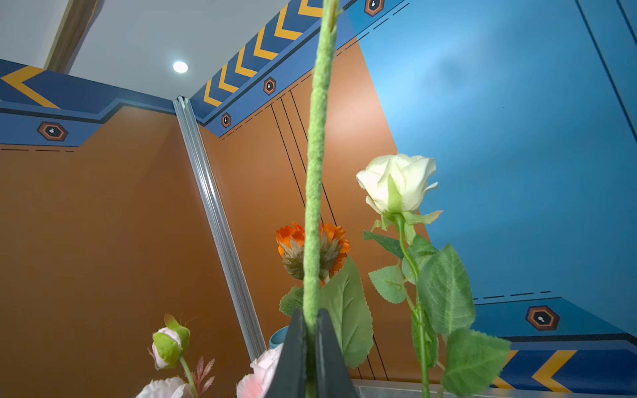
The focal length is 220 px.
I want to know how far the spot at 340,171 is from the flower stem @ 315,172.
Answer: Around 499 mm.
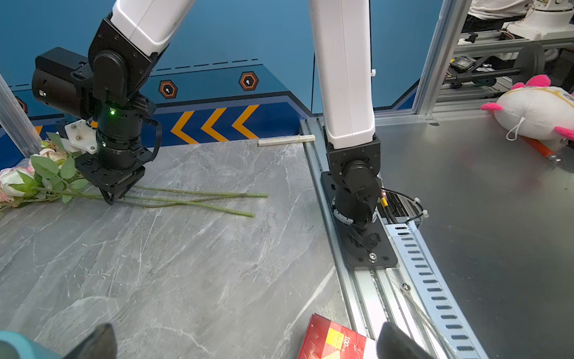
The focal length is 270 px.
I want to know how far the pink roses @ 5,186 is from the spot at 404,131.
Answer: Around 833 mm.
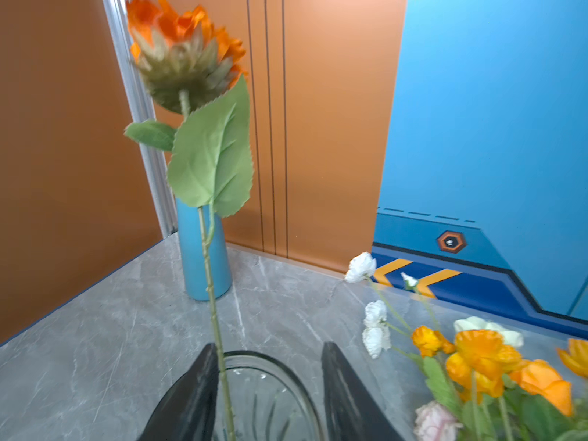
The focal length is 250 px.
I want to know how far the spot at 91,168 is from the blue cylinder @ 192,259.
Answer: Around 363 mm.
